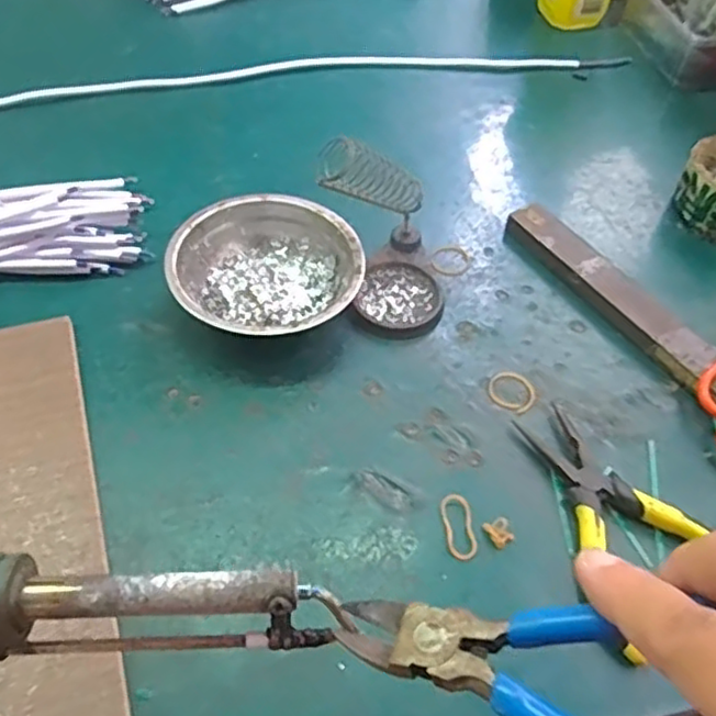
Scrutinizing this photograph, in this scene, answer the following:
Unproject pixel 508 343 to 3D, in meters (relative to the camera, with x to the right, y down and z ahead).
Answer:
(0.102, -0.010, 0.484)

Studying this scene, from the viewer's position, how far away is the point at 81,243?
494mm

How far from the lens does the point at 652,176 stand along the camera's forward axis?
0.603 metres

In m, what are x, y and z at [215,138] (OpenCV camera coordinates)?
(-0.118, -0.181, 0.595)

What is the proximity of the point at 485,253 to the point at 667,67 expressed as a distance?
0.307 metres

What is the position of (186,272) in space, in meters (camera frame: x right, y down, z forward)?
(-0.115, -0.057, 0.479)

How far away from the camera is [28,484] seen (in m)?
0.395

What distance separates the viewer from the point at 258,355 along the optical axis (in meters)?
0.468

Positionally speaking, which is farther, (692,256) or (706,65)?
(706,65)

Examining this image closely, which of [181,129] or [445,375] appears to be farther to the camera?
[181,129]

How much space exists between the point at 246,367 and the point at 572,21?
1.648ft

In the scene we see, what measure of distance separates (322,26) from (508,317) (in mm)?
396

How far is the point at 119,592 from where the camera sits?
0.704ft

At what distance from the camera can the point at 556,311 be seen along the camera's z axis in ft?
1.660

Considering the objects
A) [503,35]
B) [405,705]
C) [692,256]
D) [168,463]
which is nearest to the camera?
[405,705]

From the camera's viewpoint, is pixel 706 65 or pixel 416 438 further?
pixel 706 65

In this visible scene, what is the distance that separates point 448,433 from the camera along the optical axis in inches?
17.37

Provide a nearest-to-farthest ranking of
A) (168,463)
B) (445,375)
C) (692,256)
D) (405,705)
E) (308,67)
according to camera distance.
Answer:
(405,705)
(168,463)
(445,375)
(692,256)
(308,67)

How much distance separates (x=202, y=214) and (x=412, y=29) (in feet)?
1.209

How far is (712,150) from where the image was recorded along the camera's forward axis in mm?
565

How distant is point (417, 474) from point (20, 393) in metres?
0.244

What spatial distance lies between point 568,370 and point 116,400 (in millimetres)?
291

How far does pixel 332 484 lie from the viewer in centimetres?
41.5
